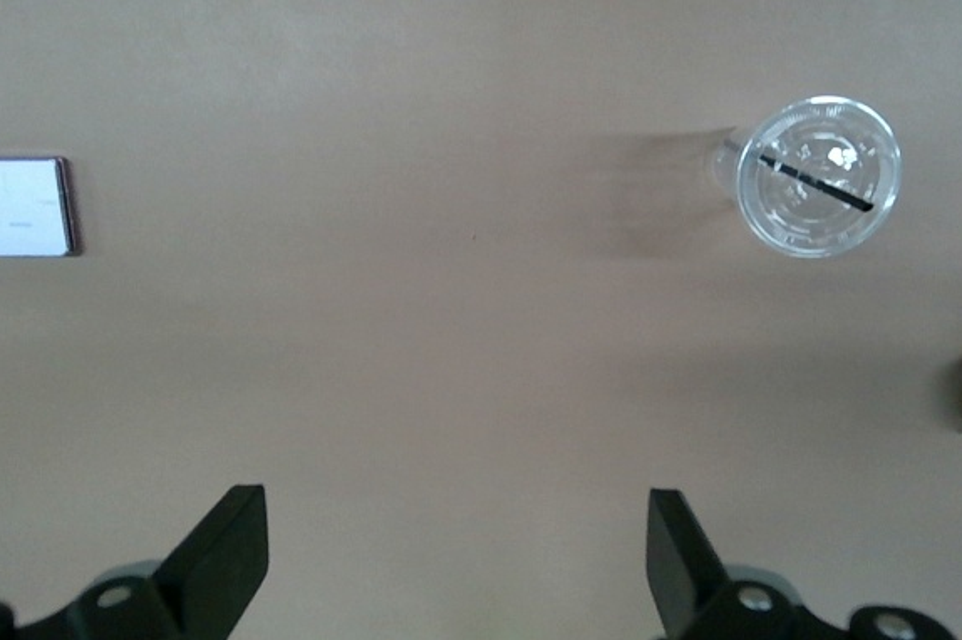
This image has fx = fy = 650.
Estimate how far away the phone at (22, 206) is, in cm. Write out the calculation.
Actual size ~ 8.6 cm
Edges: (17, 158), (28, 256)
Apparent size = sqrt((28 - 17)**2 + (256 - 158)**2) = 99 px
Depth = focal length * actual size / apparent size = 650 * 8.6 / 99 = 56.5 cm
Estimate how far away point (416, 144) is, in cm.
54.4
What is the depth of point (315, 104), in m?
0.54
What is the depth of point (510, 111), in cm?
53.3
